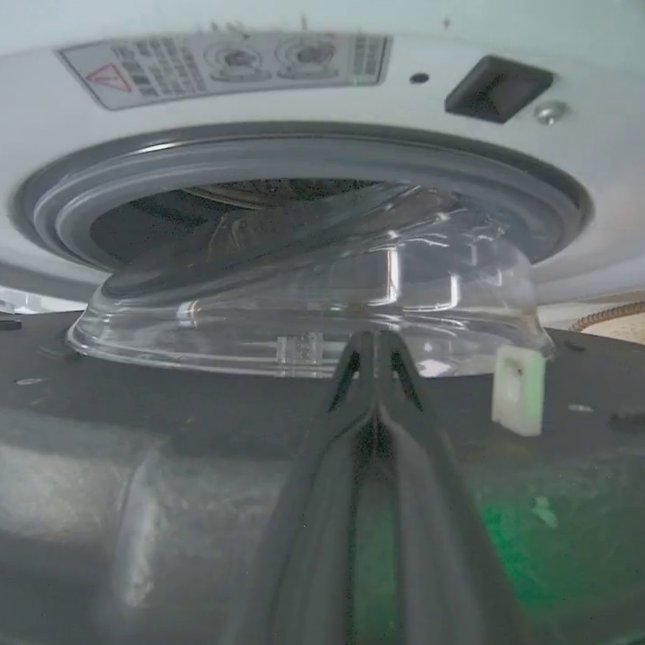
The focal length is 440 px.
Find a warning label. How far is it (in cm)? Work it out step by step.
Position in the image: (224, 60)
Endpoints: (77, 78), (391, 47)
Span in pixels = sqrt((391 - 77)^2 + (78 - 47)^2) = 316 px
Real span ≈ 7.5 cm
Depth = focal length * real span / span in pixels = 440 * 7.5 / 316 = 10.4 cm
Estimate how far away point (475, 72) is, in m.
0.105
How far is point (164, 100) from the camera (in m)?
0.113
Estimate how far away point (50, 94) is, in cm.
10.9
